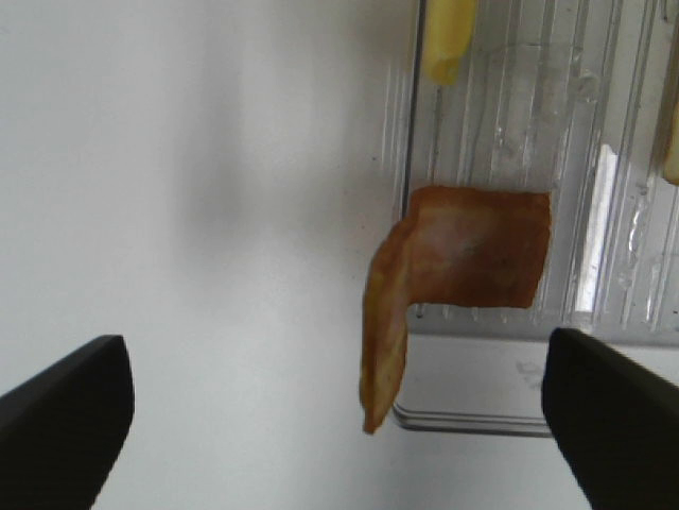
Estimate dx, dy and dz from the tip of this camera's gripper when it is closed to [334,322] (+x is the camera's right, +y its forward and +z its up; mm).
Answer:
(-1, 79, -3)

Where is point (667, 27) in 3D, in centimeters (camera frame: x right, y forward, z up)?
(11.0, 17.6, 6.8)

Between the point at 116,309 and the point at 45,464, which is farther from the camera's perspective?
the point at 116,309

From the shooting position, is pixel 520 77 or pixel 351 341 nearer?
pixel 520 77

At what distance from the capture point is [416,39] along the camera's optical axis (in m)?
0.178

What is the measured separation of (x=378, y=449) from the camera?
21.1cm

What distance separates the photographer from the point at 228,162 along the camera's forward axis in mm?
187

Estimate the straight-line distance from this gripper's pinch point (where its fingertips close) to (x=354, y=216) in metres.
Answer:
0.080

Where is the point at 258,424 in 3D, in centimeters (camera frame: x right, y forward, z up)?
(-3.1, 20.9, -7.7)

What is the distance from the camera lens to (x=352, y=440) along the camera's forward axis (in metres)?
0.210

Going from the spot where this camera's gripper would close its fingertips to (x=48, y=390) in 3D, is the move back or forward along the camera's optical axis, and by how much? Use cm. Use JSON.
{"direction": "back", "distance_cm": 3.0}

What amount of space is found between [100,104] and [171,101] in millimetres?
25

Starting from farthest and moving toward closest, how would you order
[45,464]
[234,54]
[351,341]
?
[351,341] > [234,54] > [45,464]

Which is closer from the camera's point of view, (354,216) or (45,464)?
(45,464)

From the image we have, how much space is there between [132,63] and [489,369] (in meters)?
0.171

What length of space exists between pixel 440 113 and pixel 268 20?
2.61 inches

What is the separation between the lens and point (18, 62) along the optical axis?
180mm

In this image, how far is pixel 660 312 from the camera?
0.649 feet

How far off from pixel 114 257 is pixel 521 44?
163mm

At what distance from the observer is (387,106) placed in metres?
0.183

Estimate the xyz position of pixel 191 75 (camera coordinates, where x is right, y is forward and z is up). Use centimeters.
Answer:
(-5.0, 18.1, 5.3)

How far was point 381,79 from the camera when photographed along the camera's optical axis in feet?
0.593

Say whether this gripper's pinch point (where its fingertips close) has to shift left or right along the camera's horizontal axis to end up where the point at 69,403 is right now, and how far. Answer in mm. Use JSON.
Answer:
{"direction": "left", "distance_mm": 48}

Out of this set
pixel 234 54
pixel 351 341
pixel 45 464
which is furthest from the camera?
pixel 351 341

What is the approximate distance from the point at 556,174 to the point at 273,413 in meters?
0.140

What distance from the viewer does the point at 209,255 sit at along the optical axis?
0.637ft

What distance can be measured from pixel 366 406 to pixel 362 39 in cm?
12.1
